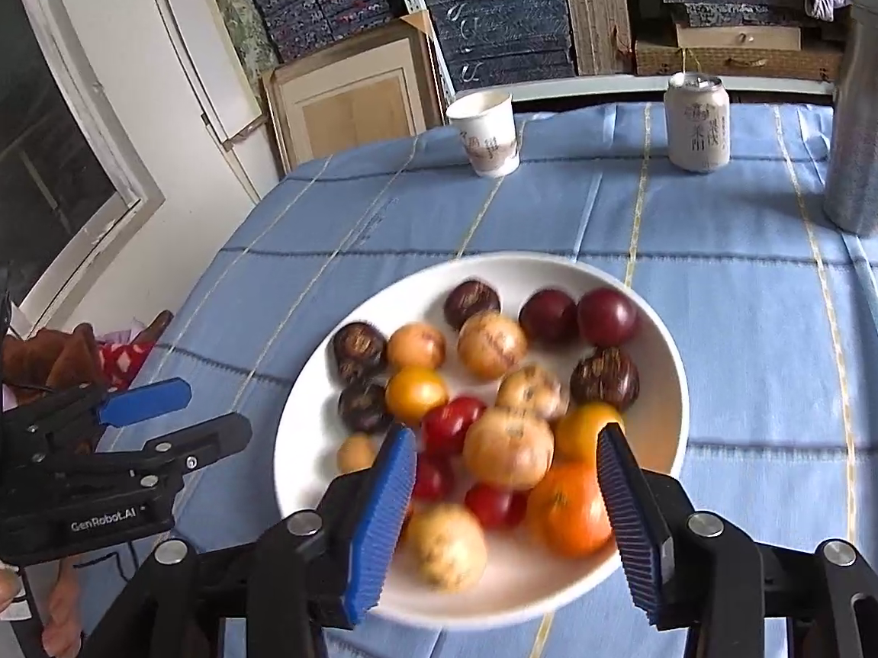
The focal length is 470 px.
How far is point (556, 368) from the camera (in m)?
0.303
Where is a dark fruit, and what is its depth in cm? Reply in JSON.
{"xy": [609, 376], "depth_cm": 26.1}
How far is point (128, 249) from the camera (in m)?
1.000
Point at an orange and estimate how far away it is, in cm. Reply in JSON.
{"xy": [566, 510], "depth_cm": 19.8}
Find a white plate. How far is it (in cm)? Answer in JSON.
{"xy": [524, 582], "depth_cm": 20.6}
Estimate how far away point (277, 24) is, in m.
1.276
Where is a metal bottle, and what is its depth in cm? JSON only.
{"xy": [871, 125], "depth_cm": 26.0}
